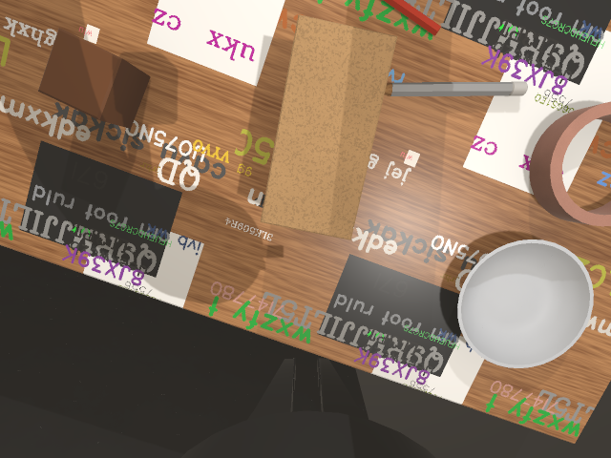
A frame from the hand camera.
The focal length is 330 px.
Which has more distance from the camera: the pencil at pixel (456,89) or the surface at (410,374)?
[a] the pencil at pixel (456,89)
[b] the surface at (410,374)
[b]

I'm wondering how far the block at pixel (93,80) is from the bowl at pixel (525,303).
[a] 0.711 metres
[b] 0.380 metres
[b]

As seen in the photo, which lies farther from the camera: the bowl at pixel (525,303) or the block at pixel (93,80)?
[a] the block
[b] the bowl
[b]

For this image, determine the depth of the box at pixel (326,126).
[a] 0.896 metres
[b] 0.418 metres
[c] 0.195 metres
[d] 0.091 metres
[c]

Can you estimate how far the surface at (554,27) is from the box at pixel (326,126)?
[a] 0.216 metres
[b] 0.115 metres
[a]

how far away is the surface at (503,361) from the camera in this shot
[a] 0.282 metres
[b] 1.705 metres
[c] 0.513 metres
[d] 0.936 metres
[a]

